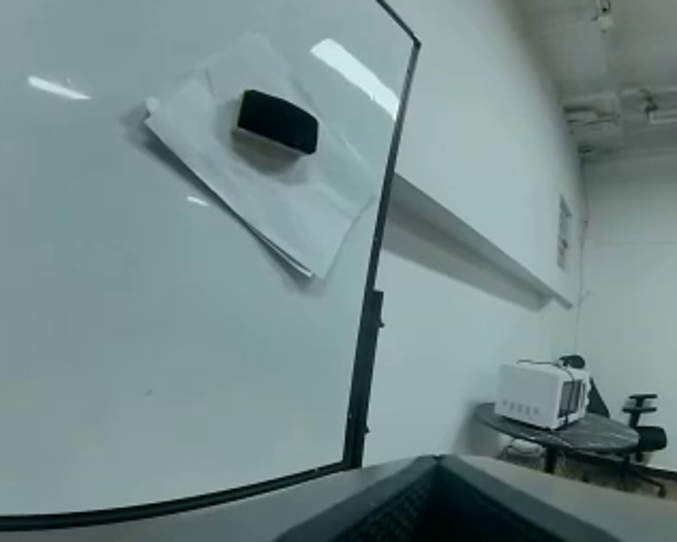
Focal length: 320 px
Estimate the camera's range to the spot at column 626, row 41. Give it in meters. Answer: approx. 1.57 m
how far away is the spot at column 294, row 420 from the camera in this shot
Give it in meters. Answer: approx. 0.48 m
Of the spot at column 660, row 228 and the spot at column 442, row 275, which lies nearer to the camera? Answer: the spot at column 442, row 275
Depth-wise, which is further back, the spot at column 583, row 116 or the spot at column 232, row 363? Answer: the spot at column 583, row 116
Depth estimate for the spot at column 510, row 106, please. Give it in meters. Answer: approx. 1.47 m
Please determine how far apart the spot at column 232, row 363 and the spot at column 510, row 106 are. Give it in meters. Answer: approx. 1.77 m
